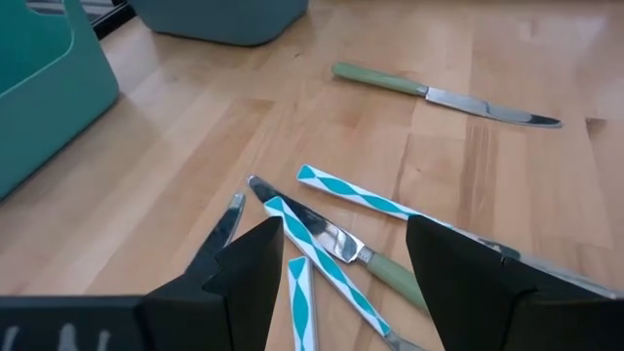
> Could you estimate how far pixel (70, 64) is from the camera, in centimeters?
Roughly 30.9 cm from the viewpoint.
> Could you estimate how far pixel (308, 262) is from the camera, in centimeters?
Roughly 21.3 cm from the viewpoint.
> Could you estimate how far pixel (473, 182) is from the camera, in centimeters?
Roughly 25.0 cm from the viewpoint.
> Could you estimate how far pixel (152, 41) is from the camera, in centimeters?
Roughly 48.1 cm from the viewpoint.
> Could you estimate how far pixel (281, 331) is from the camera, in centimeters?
Roughly 19.4 cm from the viewpoint.
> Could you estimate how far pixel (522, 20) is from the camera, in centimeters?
Roughly 40.2 cm from the viewpoint.
